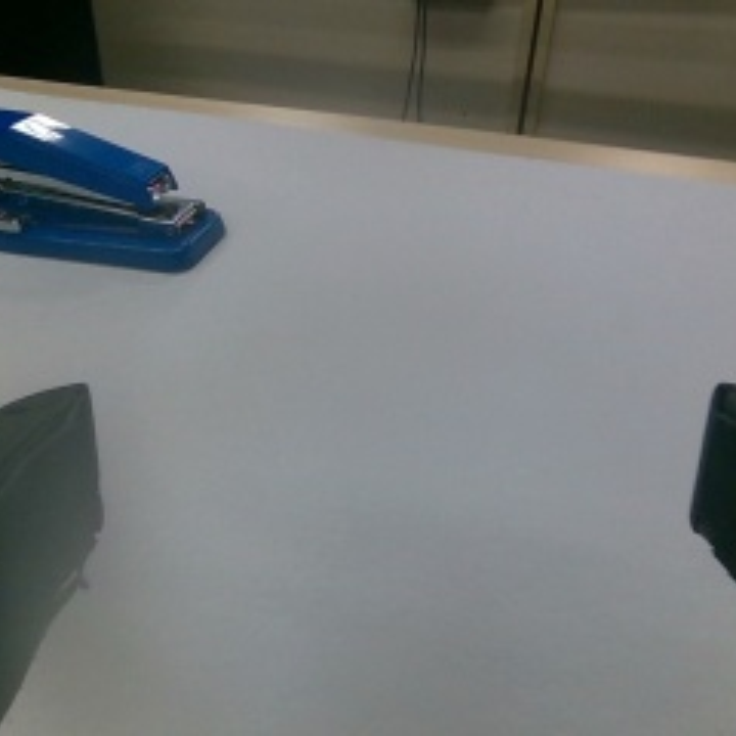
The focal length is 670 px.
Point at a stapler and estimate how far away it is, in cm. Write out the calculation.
Location: (75, 200)
Edges: (72, 260), (88, 132)
Apparent span = √((88 − 72)² + (260 − 132)²) = 129 px
Real span ≈ 6.0 cm
Depth = focal length × real span / apparent span = 670 × 6.0 / 129 = 31.2 cm
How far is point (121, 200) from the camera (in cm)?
30.6
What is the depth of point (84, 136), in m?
0.312
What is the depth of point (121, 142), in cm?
44.0
